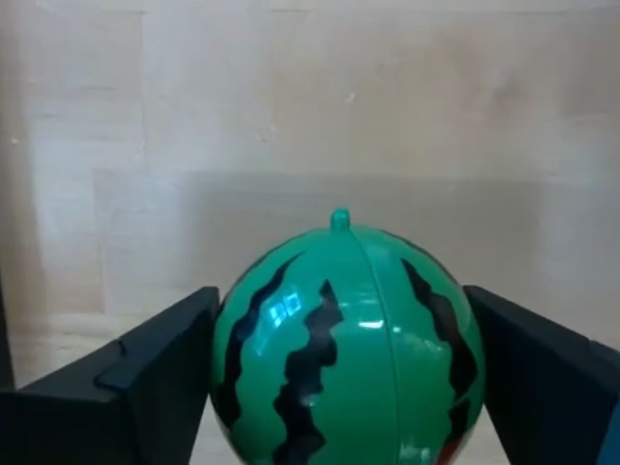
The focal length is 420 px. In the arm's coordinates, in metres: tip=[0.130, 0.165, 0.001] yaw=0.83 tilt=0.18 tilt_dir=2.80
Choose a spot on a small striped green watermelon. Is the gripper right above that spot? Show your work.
Small striped green watermelon: pixel (344, 348)
Where the gripper would land: (349, 309)
Error right in the picture ≈ -0.002 m
Error up in the picture ≈ 0.006 m (measured parallel to the ground, though from here the point appears below the landing spot)
Picture right, in the arm's axes = (cos(yaw), sin(yaw)) = (cos(0.83), sin(0.83)) = (0.675, 0.738)
Picture up, in the arm's axes = (-sin(yaw), cos(yaw)) = (-0.738, 0.675)
Move = error right × picture right + error up × picture up = -0.002 × (0.675, 0.738) + 0.006 × (-0.738, 0.675) = (-0.006, 0.003) m
Goal = tip + move = (0.130, 0.165) + (-0.006, 0.003) = (0.124, 0.168) m
Length of the move = √((-0.006)² + 0.003²) = 0.007 m
Lined up (within 0.02 m)? 0.007 < 0.02, so yes
